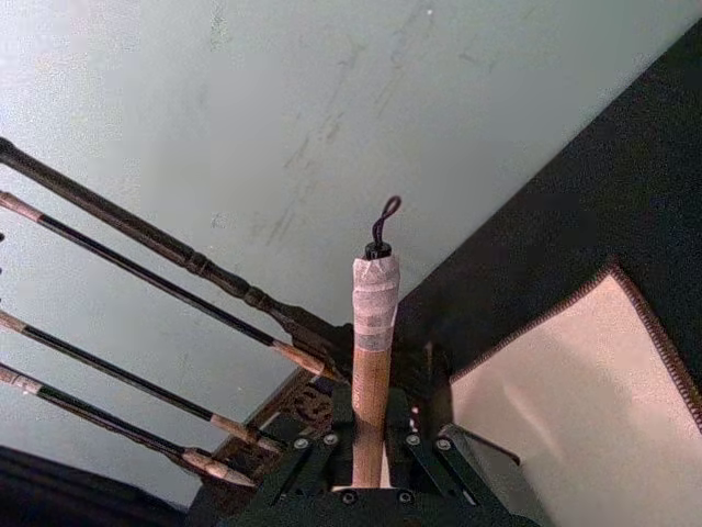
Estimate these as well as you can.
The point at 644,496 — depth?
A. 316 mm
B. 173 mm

B

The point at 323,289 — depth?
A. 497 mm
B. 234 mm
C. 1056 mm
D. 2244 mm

A

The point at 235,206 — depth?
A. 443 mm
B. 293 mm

A

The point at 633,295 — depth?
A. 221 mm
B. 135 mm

A

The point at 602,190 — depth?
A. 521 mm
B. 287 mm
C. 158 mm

B

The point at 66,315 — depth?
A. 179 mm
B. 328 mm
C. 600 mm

C

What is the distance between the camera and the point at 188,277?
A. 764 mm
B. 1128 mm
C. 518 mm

C

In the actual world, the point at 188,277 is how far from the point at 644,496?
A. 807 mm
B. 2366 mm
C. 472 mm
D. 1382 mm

C

